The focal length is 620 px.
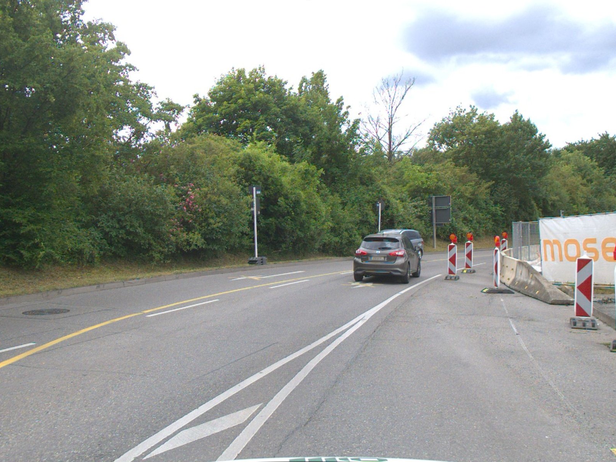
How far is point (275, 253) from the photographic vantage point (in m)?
29.4

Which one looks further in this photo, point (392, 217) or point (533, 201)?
point (533, 201)

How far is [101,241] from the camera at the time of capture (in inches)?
772

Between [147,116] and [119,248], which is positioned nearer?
[119,248]

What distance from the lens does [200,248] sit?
75.9 ft

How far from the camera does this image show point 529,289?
17.1 metres

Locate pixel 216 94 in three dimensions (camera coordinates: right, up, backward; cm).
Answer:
(-561, 801, -3826)

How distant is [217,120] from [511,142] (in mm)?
28449

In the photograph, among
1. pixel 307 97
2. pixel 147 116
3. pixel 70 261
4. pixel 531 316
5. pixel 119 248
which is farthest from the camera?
pixel 307 97

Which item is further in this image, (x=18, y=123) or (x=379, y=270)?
(x=379, y=270)

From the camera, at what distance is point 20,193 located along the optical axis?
55.1ft

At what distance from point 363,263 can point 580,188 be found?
51.6 metres

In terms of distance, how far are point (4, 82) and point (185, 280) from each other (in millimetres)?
7619

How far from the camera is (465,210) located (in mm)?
50518

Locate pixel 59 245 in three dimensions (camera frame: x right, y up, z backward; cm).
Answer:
(-699, -39, -1749)

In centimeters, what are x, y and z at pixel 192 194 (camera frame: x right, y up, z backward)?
(-424, 128, -2278)

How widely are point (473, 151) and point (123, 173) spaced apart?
1529 inches

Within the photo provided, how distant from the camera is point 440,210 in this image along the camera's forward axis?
44.0 m

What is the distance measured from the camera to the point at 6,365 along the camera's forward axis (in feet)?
23.3

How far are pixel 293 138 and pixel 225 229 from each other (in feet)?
47.0

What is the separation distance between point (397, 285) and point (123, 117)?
12723mm

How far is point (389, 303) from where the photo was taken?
47.2 ft

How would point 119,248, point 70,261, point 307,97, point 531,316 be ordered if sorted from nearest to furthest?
1. point 531,316
2. point 70,261
3. point 119,248
4. point 307,97
